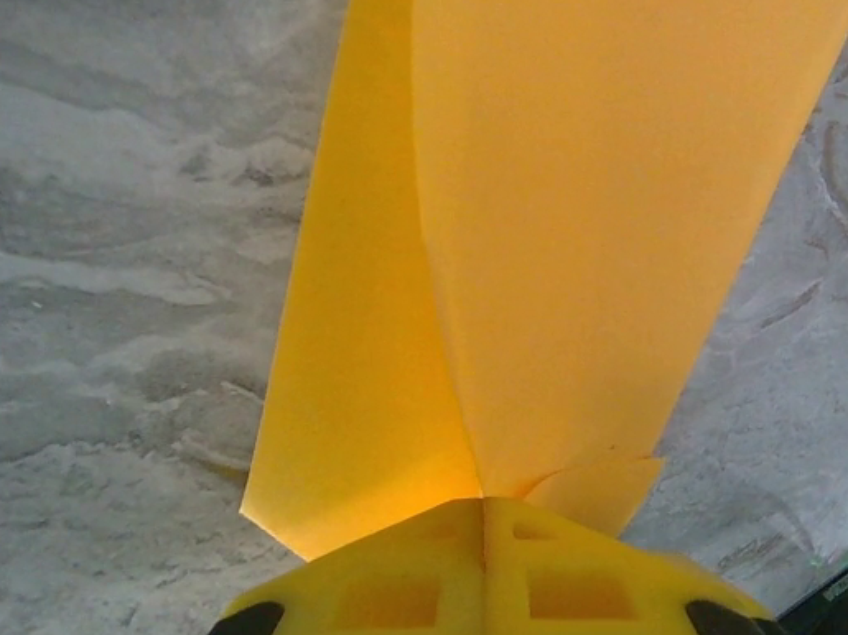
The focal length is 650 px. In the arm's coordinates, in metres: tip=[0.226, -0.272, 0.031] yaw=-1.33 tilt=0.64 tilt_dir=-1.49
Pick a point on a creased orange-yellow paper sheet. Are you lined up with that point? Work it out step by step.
Creased orange-yellow paper sheet: pixel (578, 83)
Where the gripper would land if lowered vertically: (427, 477)
Offset right in the image ≈ 0.027 m
Offset up in the image ≈ 0.057 m
Image right, in the arm's axes = (cos(yaw), sin(yaw)) = (cos(-1.33), sin(-1.33)) = (0.238, -0.971)
Image up, in the arm's axes = (-sin(yaw), cos(yaw)) = (0.971, 0.238)
Move = offset right × image right + offset up × image up = 0.027 × (0.238, -0.971) + 0.057 × (0.971, 0.238) = (0.062, -0.013) m
Goal = tip + move = (0.226, -0.272) + (0.062, -0.013) = (0.288, -0.285) m
Length of the move = √(0.062² + (-0.013)²) = 0.063 m
Lined up (within 0.02 m)? 0.063 ≥ 0.02, so no
